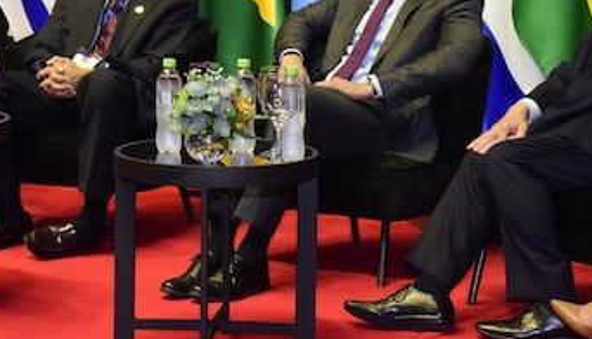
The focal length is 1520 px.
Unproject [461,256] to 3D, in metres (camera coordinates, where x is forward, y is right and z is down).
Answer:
(4.07, 0.44, 0.23)

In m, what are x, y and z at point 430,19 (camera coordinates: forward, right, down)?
(4.69, 0.42, -0.47)

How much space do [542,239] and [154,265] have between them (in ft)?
4.71

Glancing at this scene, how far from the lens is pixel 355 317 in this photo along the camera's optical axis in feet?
13.9

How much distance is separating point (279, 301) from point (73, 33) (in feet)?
4.89

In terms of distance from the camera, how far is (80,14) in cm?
540

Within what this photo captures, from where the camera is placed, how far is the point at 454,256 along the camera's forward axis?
13.3 feet

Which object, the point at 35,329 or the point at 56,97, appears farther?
the point at 56,97

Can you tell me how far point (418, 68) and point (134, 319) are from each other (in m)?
1.23

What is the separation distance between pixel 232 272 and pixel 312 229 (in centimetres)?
65

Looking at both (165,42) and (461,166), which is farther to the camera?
(165,42)

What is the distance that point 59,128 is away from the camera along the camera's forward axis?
17.2ft

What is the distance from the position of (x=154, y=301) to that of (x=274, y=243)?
3.07 ft

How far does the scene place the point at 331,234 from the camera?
215 inches

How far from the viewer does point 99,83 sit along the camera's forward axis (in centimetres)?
490

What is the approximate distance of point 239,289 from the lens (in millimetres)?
4444

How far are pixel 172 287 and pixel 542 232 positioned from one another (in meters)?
1.11

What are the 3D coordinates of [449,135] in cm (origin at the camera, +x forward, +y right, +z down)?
(463, 47, -10)

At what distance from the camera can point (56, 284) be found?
15.1ft

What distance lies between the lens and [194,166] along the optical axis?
364cm
